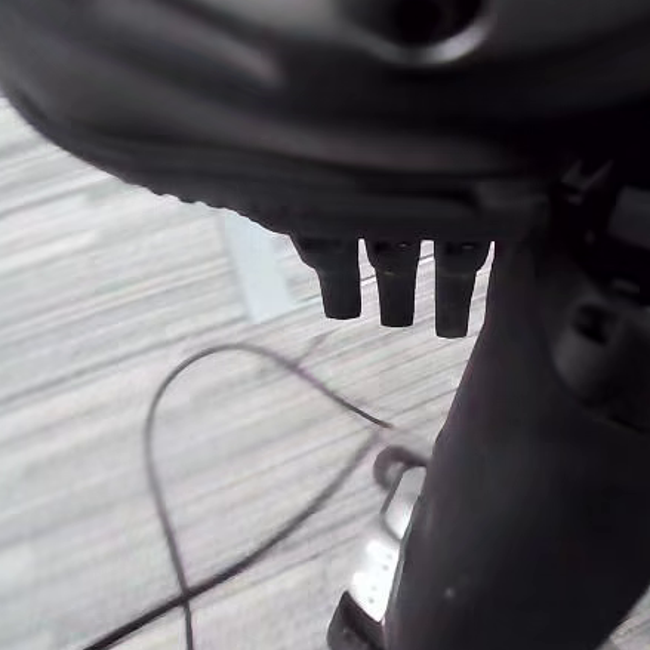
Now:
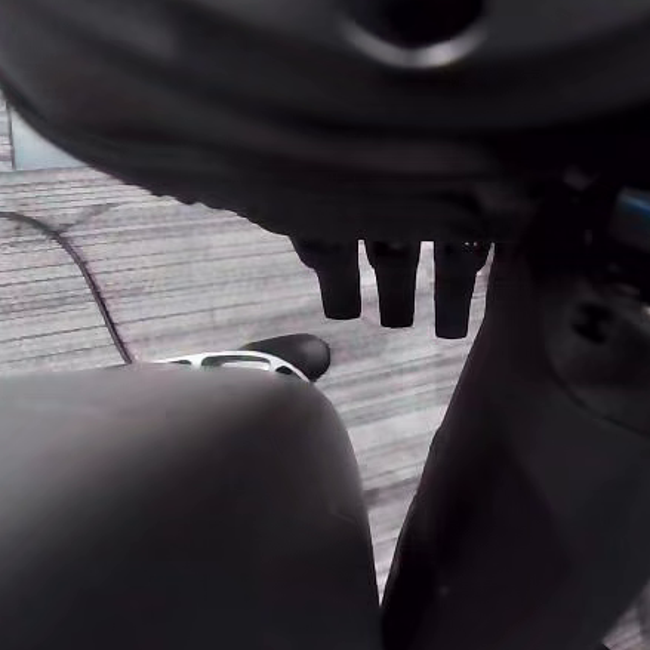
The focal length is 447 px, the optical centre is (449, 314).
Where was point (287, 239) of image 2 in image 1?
moved
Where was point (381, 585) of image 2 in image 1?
out of view
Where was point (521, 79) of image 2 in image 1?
on the gripper
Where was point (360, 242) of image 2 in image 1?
on the gripper
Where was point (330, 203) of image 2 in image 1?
on the gripper
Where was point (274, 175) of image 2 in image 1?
on the gripper
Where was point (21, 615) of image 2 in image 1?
out of view
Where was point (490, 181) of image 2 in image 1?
on the gripper
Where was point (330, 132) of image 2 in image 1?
on the gripper
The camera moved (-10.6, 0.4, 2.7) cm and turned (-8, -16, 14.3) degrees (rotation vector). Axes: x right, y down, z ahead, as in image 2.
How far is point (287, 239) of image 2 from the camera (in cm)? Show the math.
Same point in image 1: it moved, so can't triangulate
Depth by eye ≈ 4.8 cm
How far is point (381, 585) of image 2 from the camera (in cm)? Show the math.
Same point in image 1: out of view, so can't triangulate
Depth by eye ≈ 6.4 cm
